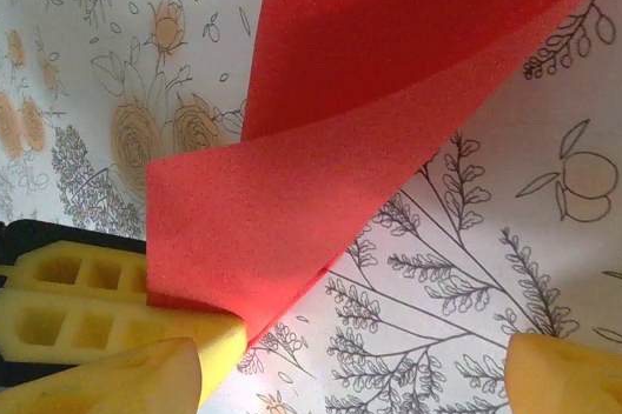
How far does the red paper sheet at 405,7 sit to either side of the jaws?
0.4 inches to the right.

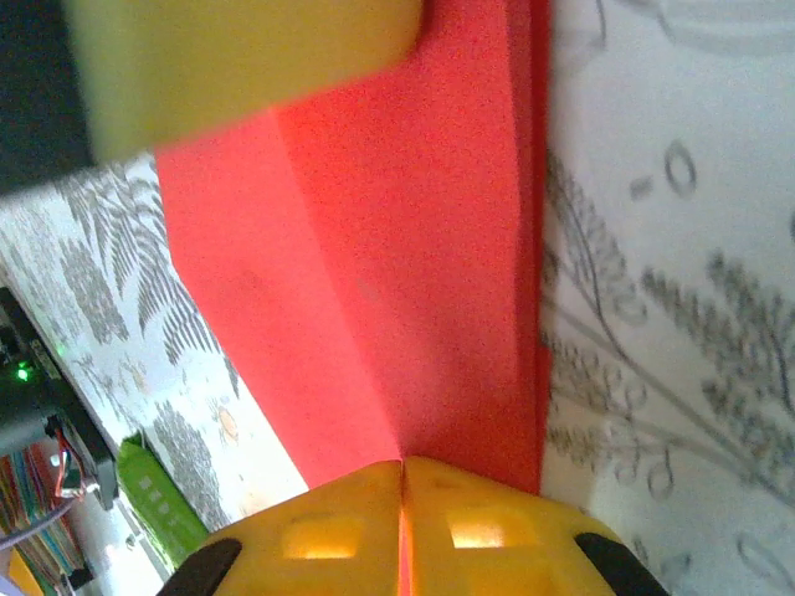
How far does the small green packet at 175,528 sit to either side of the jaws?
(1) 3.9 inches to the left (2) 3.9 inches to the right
1

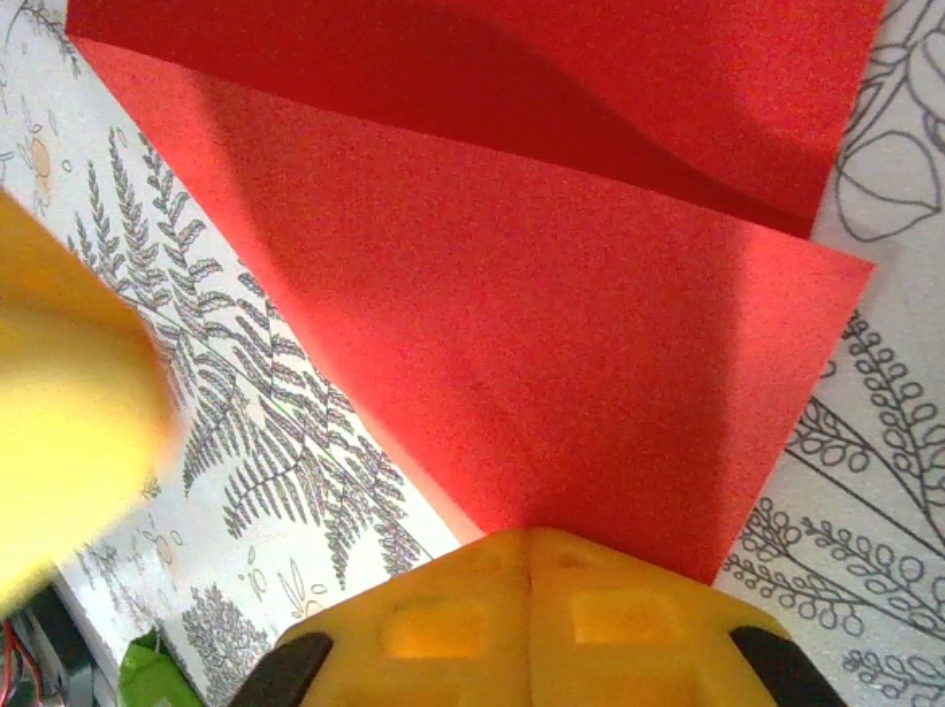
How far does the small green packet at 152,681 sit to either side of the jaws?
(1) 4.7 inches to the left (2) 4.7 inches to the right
1

